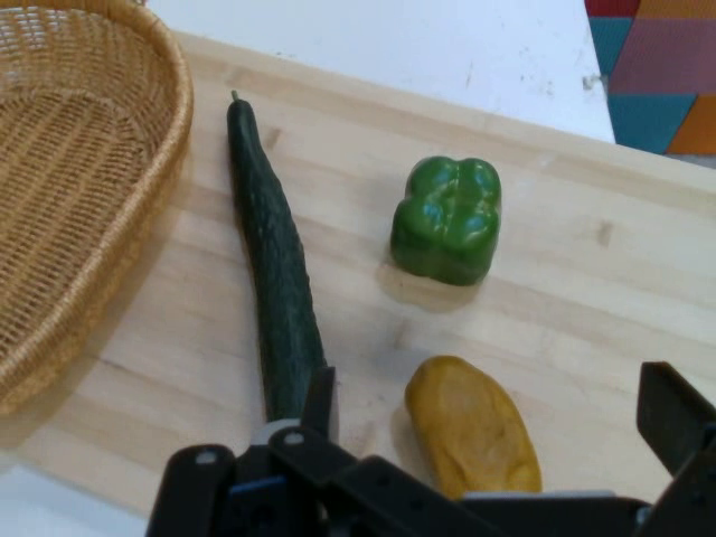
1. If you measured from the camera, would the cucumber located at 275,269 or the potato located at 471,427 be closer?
potato
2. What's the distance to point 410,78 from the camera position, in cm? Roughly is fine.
55
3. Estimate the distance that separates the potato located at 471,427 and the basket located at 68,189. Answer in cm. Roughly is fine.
32
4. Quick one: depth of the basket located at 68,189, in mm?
479
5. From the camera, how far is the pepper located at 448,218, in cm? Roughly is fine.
38
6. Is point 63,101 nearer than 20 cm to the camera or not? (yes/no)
no
